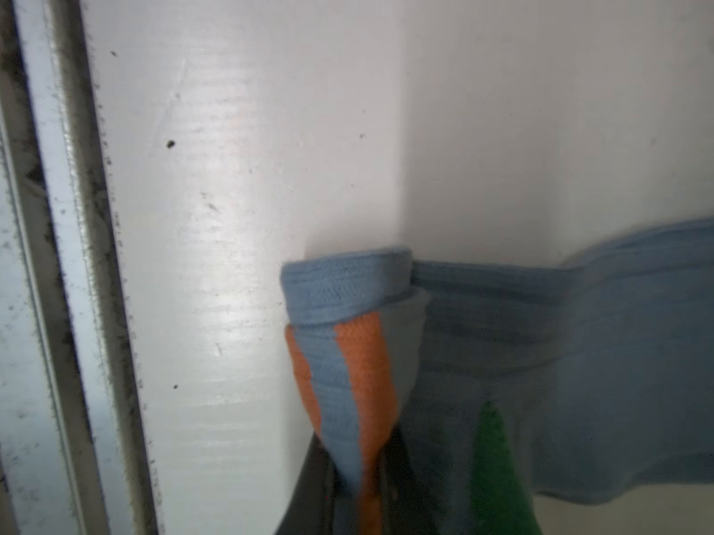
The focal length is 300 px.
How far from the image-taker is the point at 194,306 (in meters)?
0.10

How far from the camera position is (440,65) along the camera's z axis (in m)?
0.09

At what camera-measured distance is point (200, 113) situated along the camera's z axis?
0.09m

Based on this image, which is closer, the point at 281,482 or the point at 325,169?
the point at 325,169

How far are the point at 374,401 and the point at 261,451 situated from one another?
62 mm

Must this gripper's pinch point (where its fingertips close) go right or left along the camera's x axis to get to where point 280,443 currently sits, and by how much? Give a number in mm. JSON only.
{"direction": "left", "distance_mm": 25}

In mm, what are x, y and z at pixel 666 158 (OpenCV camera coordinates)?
(104, -35, 102)

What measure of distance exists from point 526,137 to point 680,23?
2.25 inches

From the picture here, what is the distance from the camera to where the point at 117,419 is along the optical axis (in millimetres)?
101

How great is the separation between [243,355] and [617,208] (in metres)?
0.14

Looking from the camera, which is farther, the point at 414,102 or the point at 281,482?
the point at 281,482

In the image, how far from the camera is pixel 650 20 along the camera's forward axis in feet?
0.30

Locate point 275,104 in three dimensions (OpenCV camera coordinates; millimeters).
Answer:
(-24, -45, 87)

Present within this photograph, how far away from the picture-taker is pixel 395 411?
0.08 m

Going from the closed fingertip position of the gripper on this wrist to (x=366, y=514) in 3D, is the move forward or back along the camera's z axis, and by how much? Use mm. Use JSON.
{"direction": "back", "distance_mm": 21}

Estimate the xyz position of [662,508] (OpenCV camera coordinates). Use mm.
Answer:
(129, 96, 132)

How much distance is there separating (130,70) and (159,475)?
124 millimetres

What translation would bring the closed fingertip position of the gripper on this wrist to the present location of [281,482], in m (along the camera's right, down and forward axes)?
(-0.025, 0.026, 0.017)

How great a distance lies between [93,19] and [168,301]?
0.08 m

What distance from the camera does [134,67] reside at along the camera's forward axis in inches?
3.24

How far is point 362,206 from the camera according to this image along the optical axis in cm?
9.5

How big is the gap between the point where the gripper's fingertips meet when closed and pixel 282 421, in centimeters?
2.7

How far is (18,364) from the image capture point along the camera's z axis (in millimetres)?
94

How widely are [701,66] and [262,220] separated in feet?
0.49
